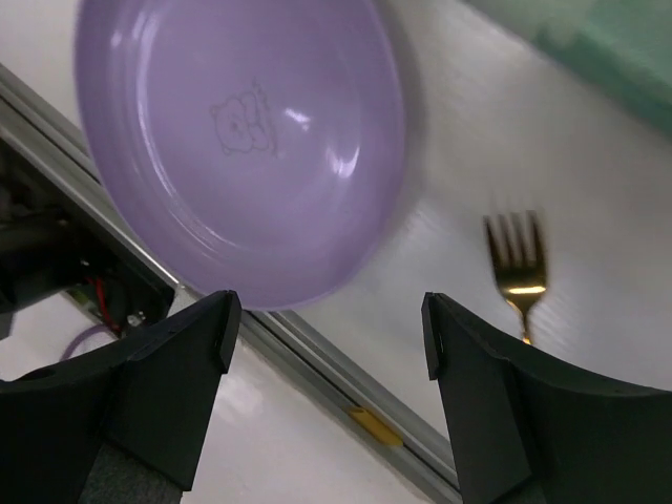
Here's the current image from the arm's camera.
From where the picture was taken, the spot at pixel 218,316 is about 13.5 cm away.
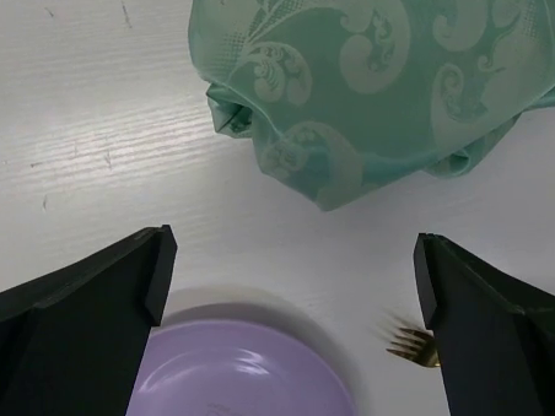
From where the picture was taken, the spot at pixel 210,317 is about 34.2 cm away.
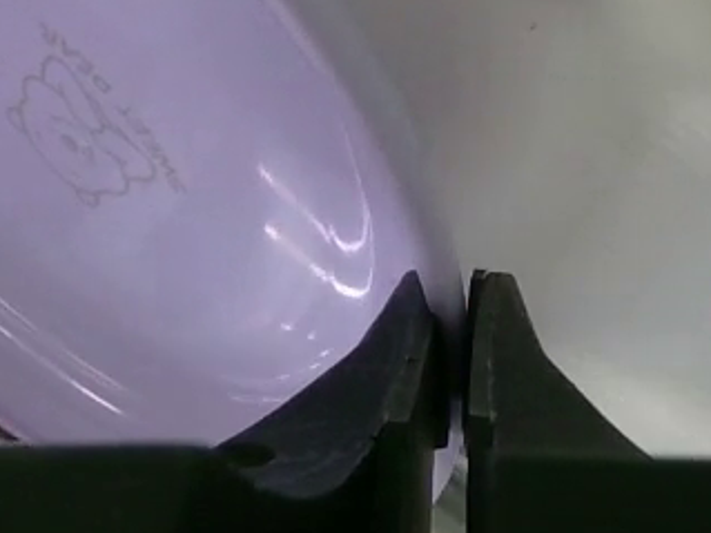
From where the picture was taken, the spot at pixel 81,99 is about 18.1 cm away.
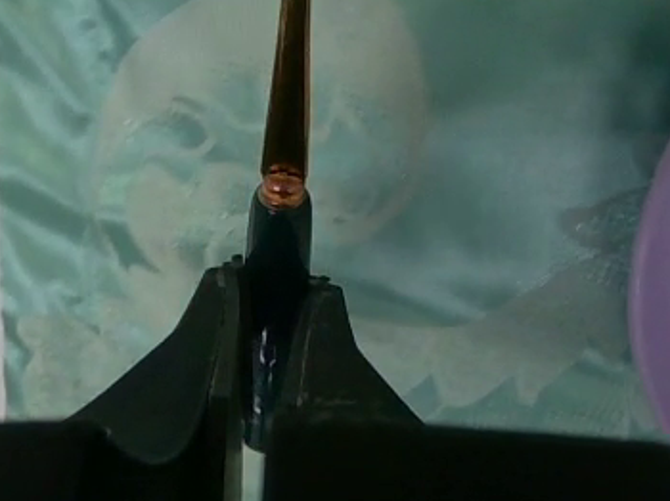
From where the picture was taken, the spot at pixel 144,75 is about 19.1 cm away.
